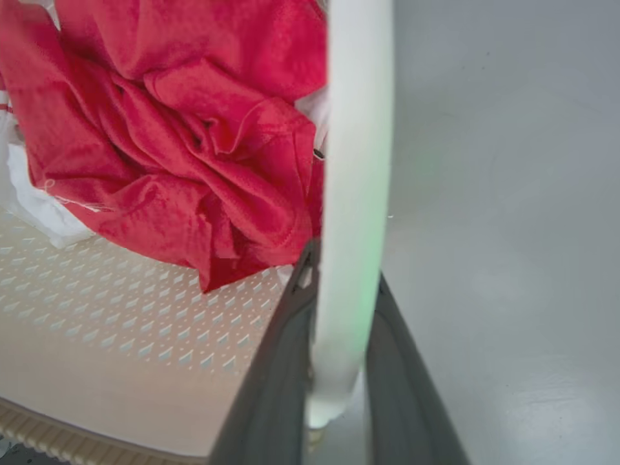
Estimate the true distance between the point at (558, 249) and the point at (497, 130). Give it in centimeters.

10.7 cm

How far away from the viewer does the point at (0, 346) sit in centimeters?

16.1 cm

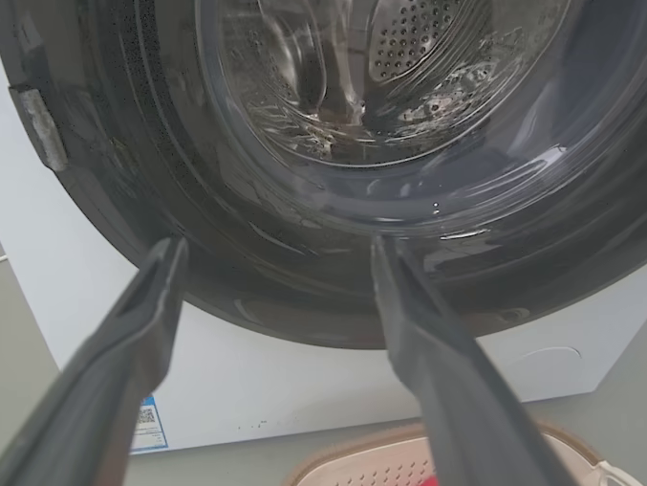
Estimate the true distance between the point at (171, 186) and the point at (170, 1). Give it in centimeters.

10.6 cm

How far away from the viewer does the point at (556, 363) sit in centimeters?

57.4 cm

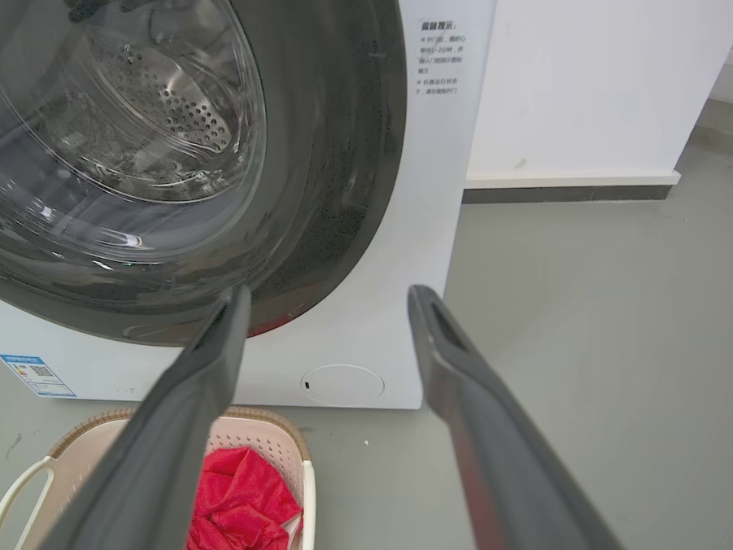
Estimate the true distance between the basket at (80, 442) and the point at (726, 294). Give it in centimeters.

108.0 cm

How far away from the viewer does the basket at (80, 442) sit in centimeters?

43.7 cm

